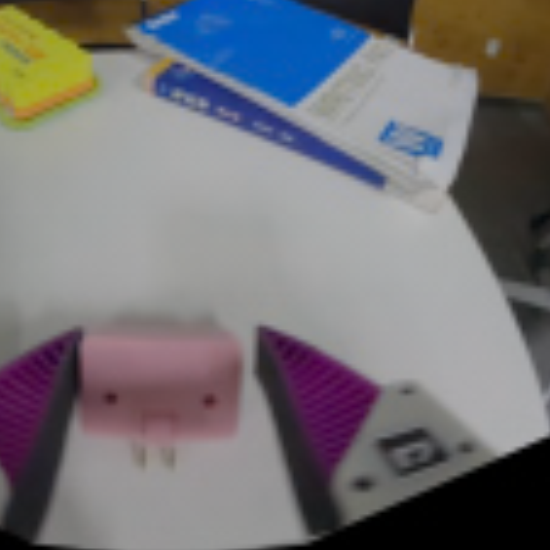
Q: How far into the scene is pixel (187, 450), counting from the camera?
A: 7.4 in.
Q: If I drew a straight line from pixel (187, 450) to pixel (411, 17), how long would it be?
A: 46.3 in.
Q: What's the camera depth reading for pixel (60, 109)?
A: 11.2 in.
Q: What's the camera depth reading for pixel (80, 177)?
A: 10.1 in.
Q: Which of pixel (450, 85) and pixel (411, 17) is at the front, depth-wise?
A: Pixel (450, 85).
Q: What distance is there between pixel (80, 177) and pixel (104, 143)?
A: 1.5 in.
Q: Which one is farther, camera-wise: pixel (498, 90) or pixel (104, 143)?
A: Pixel (498, 90).
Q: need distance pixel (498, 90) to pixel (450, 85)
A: 89.6 in.
